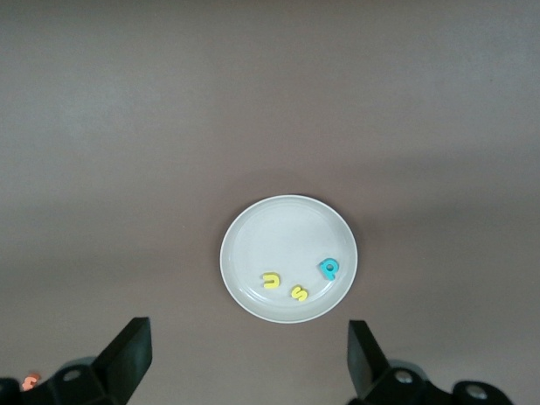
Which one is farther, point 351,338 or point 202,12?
point 202,12

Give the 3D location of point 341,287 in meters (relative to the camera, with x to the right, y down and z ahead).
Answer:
(0.106, 0.126, 0.501)

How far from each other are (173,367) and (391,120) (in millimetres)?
514

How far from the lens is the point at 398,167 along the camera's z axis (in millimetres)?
474

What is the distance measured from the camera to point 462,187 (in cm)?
47.9

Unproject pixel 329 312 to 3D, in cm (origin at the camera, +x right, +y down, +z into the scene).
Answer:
(9.4, 17.3, 52.8)

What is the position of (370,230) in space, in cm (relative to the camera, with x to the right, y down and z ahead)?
(14.9, 4.1, 49.6)

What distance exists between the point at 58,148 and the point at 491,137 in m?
0.605

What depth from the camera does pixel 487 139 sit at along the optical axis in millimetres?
463

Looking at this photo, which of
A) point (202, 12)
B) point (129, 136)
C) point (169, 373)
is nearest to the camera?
point (202, 12)

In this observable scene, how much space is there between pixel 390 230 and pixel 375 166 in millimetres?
98

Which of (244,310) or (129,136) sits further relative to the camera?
(244,310)

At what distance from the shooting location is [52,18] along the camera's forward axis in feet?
1.436

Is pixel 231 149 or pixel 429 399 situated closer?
pixel 429 399

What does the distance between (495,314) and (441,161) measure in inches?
10.48

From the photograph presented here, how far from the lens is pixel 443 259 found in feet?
1.653

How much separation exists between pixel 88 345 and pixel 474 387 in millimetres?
601

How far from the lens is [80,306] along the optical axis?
0.532 meters

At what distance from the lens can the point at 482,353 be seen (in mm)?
539

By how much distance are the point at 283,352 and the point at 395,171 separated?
0.334m

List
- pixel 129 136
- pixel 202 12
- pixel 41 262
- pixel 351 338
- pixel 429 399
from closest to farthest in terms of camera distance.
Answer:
pixel 429 399, pixel 351 338, pixel 202 12, pixel 129 136, pixel 41 262

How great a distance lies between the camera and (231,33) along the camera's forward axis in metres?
0.439

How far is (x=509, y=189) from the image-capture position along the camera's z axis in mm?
478
